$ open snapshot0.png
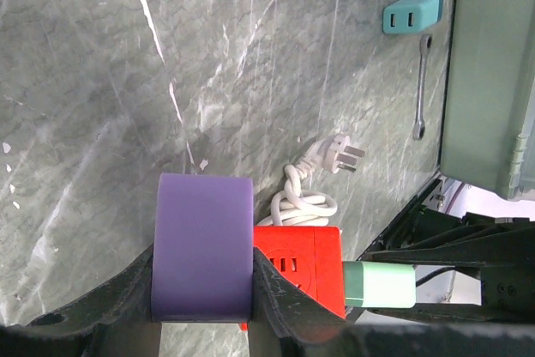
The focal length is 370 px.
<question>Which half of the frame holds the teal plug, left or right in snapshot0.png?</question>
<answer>right</answer>
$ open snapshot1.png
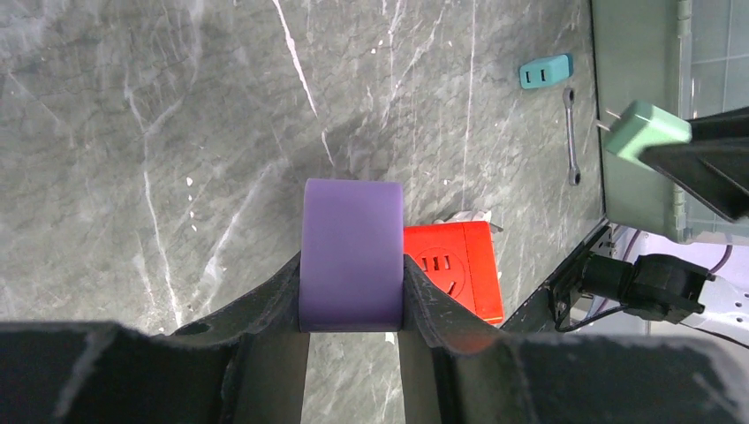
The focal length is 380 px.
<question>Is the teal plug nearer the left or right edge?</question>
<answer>right</answer>
